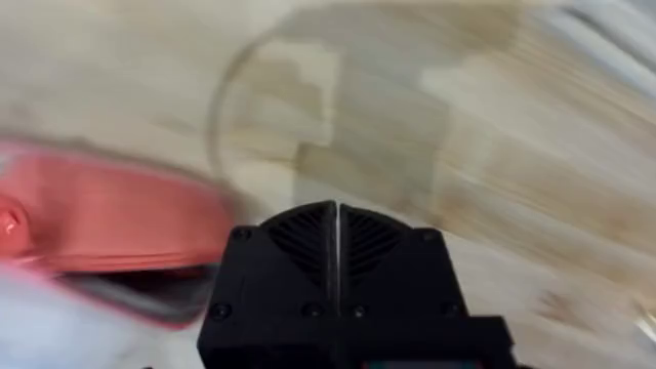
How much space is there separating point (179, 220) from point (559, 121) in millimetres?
286

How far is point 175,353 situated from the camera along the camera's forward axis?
33.4 cm

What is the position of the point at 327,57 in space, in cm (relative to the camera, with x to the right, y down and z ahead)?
(-0.4, -8.7, 26.8)

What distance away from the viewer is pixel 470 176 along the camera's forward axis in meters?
0.30

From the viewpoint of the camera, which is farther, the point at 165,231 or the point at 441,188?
the point at 441,188

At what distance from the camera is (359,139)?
0.29 metres

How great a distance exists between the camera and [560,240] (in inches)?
12.77

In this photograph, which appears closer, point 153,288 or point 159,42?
point 153,288

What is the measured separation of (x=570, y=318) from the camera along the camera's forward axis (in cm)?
35.1

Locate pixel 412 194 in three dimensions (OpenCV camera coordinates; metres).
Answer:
(0.065, 0.012, 0.303)

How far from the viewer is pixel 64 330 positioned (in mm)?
320

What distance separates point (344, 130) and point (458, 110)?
3.45 inches

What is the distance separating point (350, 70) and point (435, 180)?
110 millimetres

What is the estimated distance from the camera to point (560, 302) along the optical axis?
0.34m

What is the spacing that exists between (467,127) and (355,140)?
0.09 m

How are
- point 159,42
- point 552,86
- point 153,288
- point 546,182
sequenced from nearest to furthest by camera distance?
point 153,288 < point 159,42 < point 552,86 < point 546,182

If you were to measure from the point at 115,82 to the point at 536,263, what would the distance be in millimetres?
369

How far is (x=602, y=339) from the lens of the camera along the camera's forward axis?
0.36m

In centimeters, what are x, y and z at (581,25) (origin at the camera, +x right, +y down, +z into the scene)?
(17.4, -10.7, 26.1)

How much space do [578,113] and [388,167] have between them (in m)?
0.15

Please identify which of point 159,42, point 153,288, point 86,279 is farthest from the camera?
point 159,42

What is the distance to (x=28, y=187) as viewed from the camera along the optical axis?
0.23m

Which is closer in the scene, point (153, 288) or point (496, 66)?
point (153, 288)
